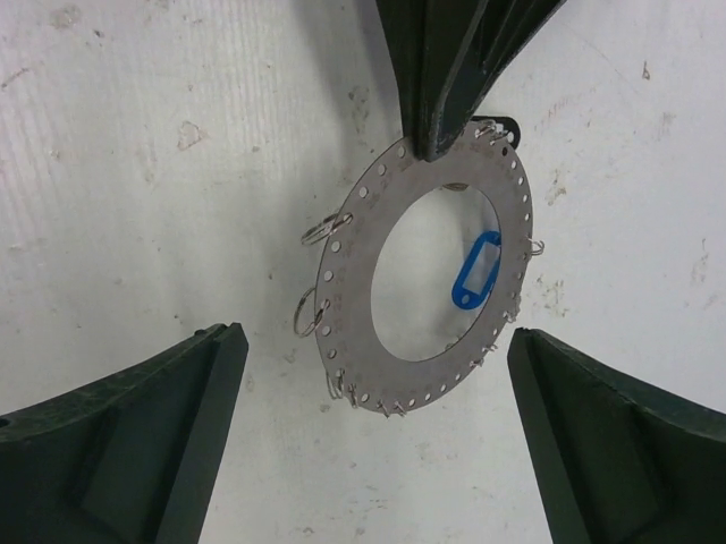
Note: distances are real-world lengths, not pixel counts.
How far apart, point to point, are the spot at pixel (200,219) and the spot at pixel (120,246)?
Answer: 3.5 centimetres
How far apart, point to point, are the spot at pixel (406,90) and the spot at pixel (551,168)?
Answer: 15.1 centimetres
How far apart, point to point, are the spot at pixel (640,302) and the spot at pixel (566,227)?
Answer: 9.7 centimetres
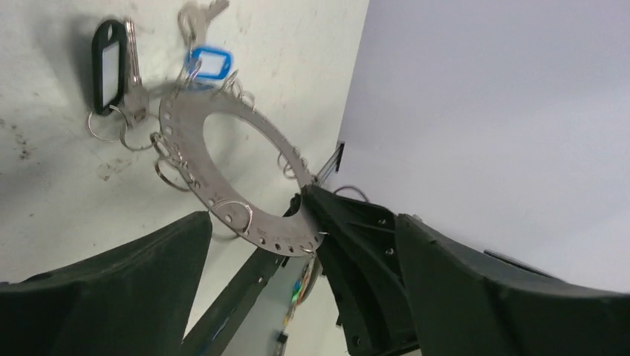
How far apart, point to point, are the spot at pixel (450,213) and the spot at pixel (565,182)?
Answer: 26.9 centimetres
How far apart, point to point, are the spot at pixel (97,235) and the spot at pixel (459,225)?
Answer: 88.2 centimetres
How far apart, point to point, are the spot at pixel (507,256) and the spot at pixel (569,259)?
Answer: 14.2 centimetres
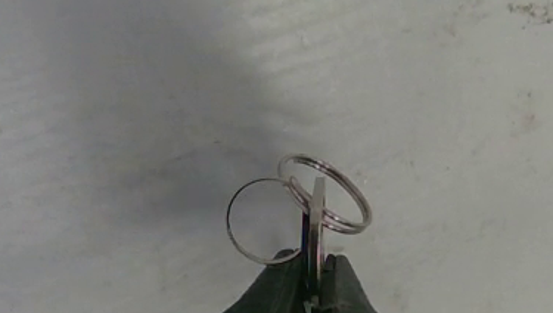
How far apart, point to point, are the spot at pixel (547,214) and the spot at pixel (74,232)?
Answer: 13.5 centimetres
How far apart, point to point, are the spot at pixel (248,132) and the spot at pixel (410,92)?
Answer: 4.1 centimetres
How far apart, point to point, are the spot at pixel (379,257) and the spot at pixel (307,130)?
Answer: 4.9 centimetres
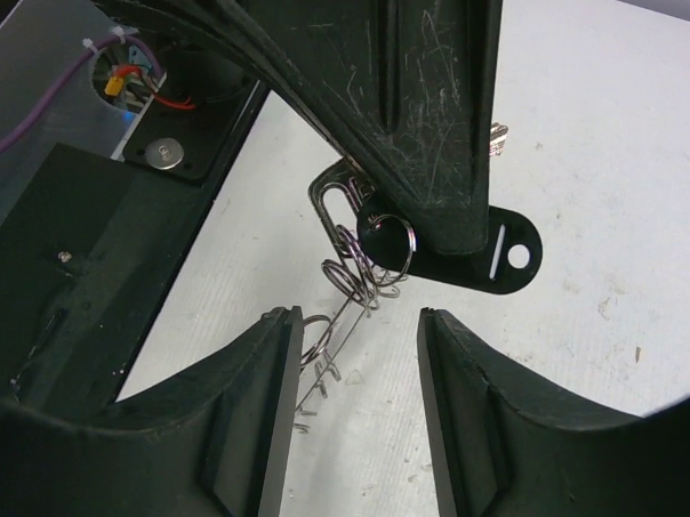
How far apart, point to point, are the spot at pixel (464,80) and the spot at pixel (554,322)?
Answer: 30.3 centimetres
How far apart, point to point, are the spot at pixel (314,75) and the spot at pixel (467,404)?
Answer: 7.7 centimetres
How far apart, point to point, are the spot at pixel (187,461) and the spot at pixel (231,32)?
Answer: 9.1 centimetres
